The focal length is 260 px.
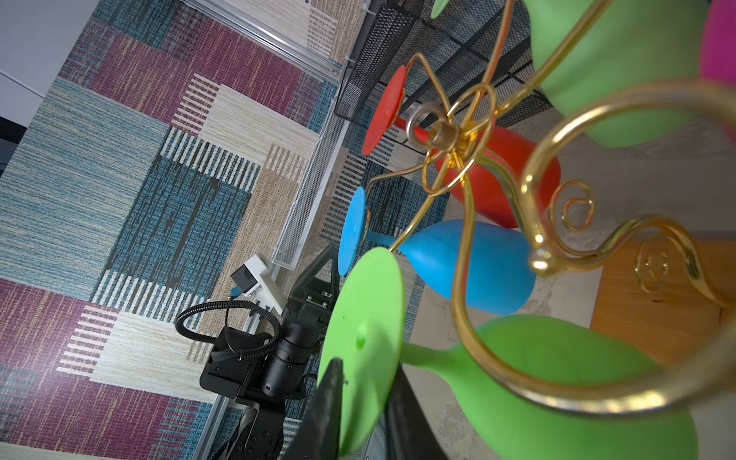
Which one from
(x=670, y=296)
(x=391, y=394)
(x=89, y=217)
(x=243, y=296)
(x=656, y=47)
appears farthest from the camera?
(x=89, y=217)

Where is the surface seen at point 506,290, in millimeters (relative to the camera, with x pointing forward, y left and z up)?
(229, -126, -53)

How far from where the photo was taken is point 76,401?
53.4cm

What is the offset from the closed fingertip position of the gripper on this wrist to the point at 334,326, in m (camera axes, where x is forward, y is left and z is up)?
(0.049, 0.015, -0.001)

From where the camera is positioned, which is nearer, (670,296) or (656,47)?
(656,47)

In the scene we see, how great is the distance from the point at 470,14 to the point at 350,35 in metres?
0.260

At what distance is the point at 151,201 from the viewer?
0.587 metres

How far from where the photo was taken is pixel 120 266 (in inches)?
22.23

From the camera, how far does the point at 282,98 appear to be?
0.686 meters

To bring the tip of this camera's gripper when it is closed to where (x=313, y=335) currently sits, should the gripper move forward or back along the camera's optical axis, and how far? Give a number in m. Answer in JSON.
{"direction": "forward", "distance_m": 0.264}

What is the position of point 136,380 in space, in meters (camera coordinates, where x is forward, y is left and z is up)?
(0.565, 0.498, -0.314)

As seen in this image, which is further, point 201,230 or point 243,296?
point 201,230

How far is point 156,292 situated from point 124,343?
113 mm

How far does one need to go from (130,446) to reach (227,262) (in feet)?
1.336

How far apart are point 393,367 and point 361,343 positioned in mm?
29

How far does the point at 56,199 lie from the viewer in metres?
0.536

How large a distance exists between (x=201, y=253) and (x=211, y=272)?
48 mm

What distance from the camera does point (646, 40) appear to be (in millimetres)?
145

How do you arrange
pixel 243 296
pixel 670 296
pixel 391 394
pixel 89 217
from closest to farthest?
pixel 391 394
pixel 670 296
pixel 243 296
pixel 89 217

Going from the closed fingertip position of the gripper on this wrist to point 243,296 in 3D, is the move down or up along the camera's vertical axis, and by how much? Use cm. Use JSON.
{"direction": "down", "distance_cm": 7.9}

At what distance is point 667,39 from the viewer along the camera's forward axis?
0.143m

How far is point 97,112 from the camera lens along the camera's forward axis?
56.4 centimetres

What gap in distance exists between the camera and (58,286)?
1.746 ft

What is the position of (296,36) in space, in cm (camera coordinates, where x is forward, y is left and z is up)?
(64.7, 16.8, 44.5)

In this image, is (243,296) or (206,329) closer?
(243,296)

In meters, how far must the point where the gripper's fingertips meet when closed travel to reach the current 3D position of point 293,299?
0.252

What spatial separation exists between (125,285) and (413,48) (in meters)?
0.793
